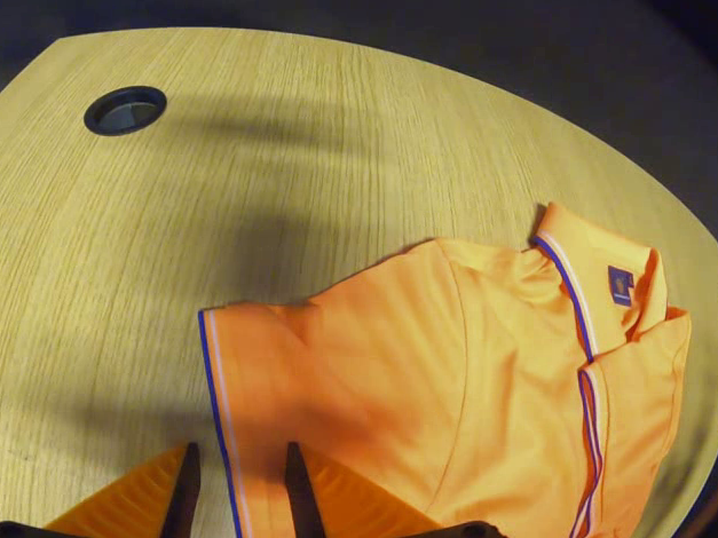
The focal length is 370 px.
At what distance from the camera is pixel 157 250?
0.531 feet

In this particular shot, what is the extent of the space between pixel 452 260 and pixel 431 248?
0.016 m

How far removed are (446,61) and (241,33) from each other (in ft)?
0.631

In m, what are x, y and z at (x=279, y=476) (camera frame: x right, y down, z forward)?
(-0.028, 0.104, 0.135)

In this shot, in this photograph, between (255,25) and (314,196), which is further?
(255,25)

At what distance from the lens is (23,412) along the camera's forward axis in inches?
4.16

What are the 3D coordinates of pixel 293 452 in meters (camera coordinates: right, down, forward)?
(-0.023, 0.088, 0.136)

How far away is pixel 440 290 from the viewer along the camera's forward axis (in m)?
0.197

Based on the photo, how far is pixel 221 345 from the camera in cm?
15.2

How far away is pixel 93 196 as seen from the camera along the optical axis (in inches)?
6.45

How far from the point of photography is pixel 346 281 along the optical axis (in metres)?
0.184

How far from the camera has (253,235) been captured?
180 mm

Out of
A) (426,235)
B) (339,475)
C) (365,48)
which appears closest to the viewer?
(339,475)

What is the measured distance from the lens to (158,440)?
0.415 ft

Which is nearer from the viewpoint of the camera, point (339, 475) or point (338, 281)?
point (339, 475)

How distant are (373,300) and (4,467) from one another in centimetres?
21.8

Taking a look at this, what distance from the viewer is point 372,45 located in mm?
285

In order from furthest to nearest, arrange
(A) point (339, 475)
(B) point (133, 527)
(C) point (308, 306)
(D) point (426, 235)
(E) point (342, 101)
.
1. (E) point (342, 101)
2. (D) point (426, 235)
3. (C) point (308, 306)
4. (A) point (339, 475)
5. (B) point (133, 527)

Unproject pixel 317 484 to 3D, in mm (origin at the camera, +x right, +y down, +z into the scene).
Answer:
(-9, 84, 106)

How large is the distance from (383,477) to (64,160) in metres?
0.279

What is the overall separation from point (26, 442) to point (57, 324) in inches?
2.86

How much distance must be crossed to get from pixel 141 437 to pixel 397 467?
0.403 ft

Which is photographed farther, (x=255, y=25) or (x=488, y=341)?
(x=255, y=25)
